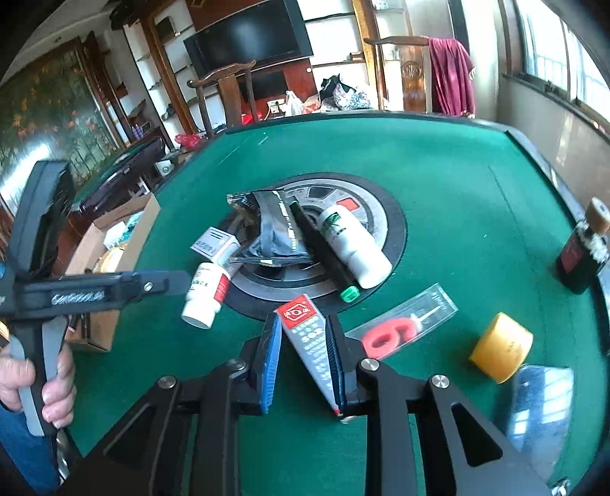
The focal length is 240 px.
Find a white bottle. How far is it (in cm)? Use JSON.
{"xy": [352, 243], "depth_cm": 18.9}
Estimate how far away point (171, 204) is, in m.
0.409
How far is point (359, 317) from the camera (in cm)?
18.1
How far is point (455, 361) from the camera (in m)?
0.134
